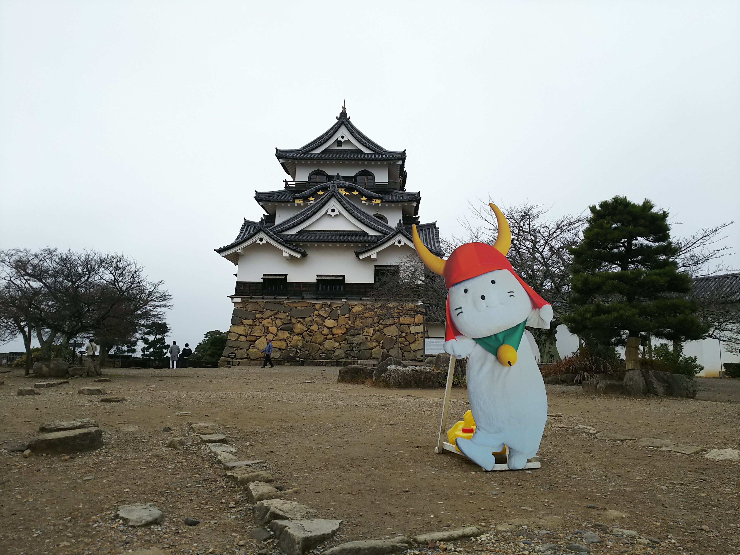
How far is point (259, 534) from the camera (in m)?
2.23
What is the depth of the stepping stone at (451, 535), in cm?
235.5
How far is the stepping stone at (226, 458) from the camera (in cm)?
366.4
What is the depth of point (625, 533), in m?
2.24
